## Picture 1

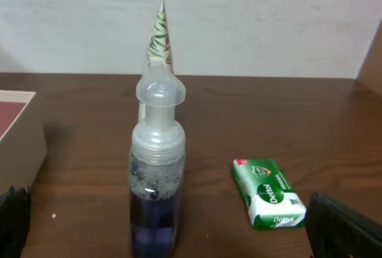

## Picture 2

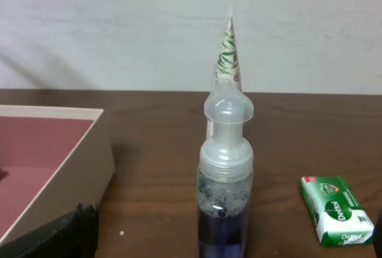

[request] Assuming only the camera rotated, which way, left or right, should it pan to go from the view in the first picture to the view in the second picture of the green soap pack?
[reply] left
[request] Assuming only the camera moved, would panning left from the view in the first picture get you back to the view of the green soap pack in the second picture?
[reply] yes
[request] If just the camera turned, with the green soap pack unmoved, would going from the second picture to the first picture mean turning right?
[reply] yes
